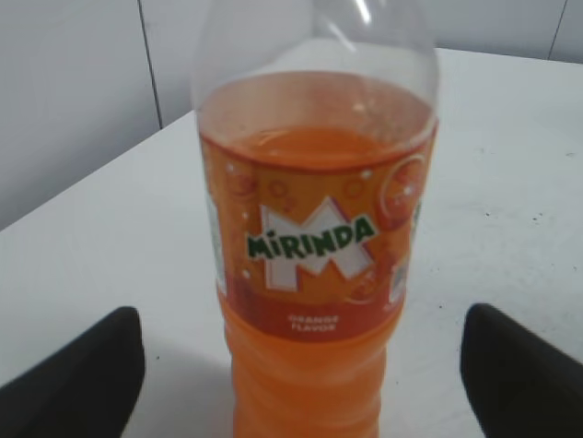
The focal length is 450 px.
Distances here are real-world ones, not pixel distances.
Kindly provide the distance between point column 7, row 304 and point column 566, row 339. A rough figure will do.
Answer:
Roughly 12in.
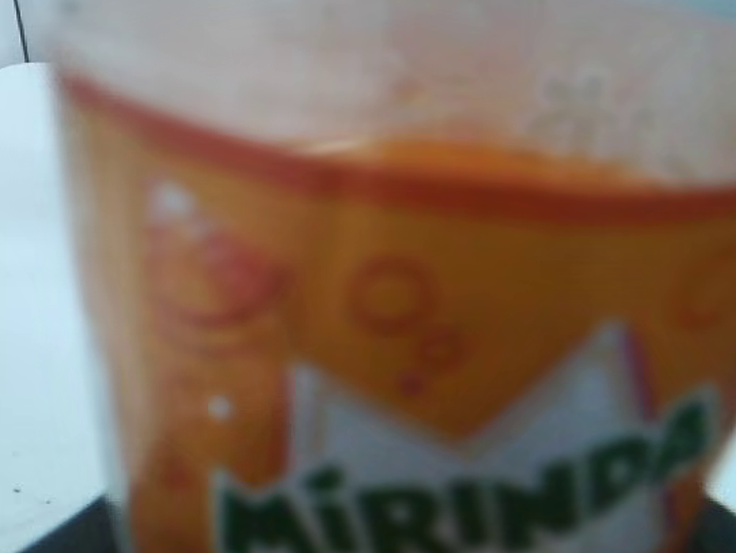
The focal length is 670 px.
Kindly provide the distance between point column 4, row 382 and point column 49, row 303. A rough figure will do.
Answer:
Roughly 2in.
